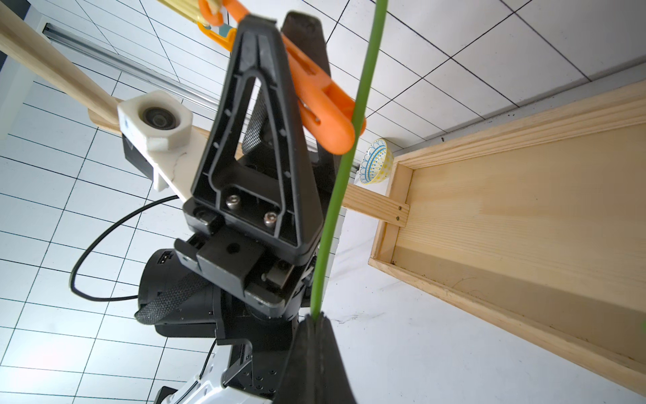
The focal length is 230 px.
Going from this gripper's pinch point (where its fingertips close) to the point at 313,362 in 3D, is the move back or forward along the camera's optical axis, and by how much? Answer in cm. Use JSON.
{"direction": "back", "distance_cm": 2.6}

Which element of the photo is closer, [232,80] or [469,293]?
[232,80]

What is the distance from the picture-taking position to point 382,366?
453mm

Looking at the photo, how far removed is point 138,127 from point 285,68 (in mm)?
109

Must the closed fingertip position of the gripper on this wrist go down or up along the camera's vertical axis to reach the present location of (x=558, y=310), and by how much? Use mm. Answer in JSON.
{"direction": "down", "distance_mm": 56}

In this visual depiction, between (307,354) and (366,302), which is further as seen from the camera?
(366,302)

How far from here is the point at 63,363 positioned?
0.650 meters

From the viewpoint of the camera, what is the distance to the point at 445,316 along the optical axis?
36.1 centimetres

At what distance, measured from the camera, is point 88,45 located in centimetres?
65.6

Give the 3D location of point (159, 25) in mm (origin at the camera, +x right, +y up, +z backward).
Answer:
(-327, 352, -480)

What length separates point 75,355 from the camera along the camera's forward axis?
2.161ft

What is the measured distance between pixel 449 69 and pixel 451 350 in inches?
15.43

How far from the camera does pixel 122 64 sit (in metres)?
0.679

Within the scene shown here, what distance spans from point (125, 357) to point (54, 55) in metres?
0.829

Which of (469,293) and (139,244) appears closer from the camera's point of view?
(469,293)

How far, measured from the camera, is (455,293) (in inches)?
11.97

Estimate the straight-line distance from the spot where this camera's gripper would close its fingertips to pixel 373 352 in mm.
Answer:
479

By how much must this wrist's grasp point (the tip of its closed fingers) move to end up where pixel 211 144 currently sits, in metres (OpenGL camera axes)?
(-0.047, 0.075, -0.007)

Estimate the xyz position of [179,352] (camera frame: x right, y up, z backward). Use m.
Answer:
(-0.446, -0.466, -0.751)

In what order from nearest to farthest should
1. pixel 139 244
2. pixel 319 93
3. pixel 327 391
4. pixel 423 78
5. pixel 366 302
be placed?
pixel 327 391 → pixel 319 93 → pixel 423 78 → pixel 366 302 → pixel 139 244

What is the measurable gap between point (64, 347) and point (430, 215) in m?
1.039

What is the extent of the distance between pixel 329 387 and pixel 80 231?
91.9cm

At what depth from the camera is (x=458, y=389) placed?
31.2 cm

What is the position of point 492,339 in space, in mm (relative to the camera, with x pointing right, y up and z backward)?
(233, -166, -293)

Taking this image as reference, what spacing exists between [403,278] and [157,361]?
827 mm

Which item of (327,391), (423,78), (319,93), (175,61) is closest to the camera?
(327,391)

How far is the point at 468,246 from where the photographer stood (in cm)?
35.1
